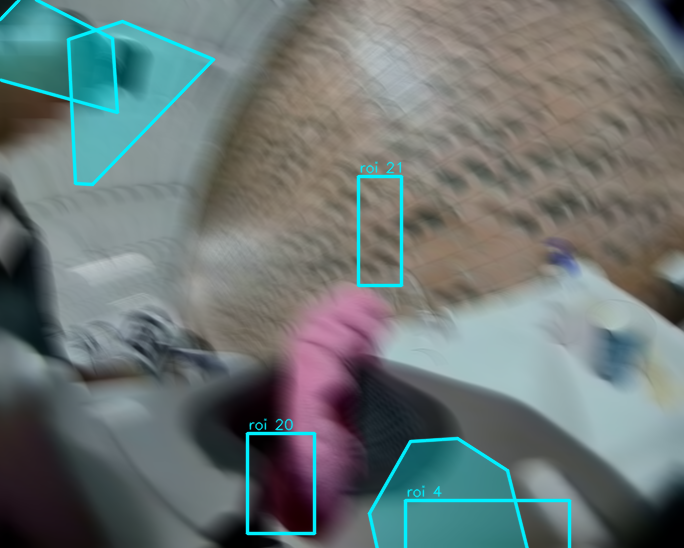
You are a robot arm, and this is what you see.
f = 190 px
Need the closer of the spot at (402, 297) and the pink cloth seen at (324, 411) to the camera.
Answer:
The pink cloth seen at (324, 411).
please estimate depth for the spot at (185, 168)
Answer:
61.9 inches.
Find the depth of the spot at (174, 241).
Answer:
109.2 inches.
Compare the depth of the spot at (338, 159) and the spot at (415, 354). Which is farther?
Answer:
The spot at (338, 159).
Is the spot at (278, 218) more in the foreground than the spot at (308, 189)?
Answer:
No.
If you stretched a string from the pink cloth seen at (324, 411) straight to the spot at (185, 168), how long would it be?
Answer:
106.7 inches.
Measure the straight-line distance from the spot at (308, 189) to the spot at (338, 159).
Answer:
7.3 inches.
